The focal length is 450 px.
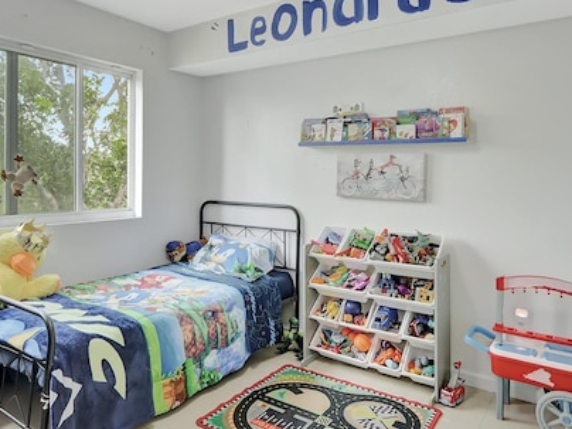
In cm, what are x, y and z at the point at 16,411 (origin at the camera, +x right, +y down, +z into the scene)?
(-144, 105, 238)

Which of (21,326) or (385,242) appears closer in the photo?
(21,326)

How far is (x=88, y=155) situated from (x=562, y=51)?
328cm

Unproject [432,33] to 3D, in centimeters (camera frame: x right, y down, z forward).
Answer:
(93, -115, 282)

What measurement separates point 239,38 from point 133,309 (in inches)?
81.9

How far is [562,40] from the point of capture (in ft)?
8.46

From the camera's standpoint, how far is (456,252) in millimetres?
2992

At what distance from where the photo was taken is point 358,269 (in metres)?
3.22

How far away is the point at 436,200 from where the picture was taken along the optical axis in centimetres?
305

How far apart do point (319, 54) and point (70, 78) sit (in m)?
1.87

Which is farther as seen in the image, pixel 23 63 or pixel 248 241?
pixel 248 241

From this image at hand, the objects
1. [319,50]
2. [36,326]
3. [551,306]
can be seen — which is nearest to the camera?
[36,326]

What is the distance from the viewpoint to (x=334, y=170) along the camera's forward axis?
345 centimetres

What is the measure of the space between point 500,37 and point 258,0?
5.25 feet

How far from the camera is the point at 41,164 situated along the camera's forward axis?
10.2ft

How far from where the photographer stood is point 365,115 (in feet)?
10.6

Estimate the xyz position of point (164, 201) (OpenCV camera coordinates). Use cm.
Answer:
(-107, -11, 389)

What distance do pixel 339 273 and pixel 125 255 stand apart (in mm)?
1715

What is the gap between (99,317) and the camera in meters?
2.44

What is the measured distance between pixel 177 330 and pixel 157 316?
0.14 metres

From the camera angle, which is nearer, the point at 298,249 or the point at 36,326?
the point at 36,326

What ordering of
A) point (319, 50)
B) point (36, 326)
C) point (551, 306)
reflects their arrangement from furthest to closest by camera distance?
point (319, 50)
point (551, 306)
point (36, 326)

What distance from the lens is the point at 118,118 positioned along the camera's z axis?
11.9ft
